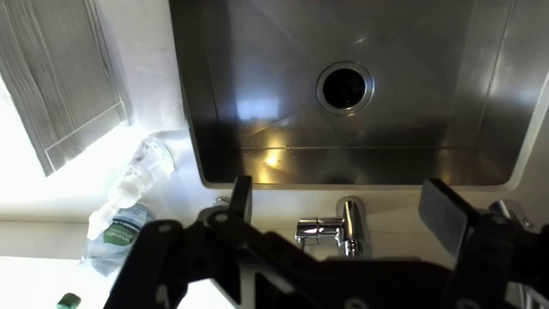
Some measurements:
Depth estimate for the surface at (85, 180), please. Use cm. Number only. 63.6
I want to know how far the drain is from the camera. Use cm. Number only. 66.2
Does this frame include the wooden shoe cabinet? no
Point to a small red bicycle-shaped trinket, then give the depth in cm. no small red bicycle-shaped trinket in view
